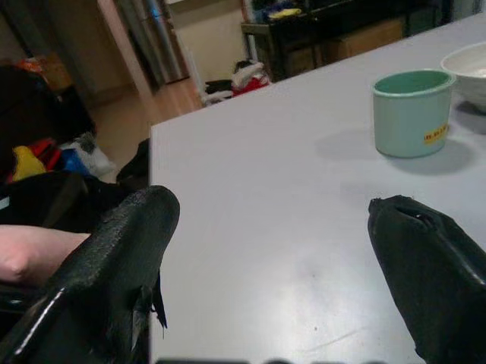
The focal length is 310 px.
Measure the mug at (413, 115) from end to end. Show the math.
Physical span ≈ 10.7 cm
Opposite edges: (413, 70), (413, 157)
Apparent span = 157 - 70 = 87 px
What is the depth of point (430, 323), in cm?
7.0
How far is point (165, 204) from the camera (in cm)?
9.4
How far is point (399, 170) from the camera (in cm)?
35.2
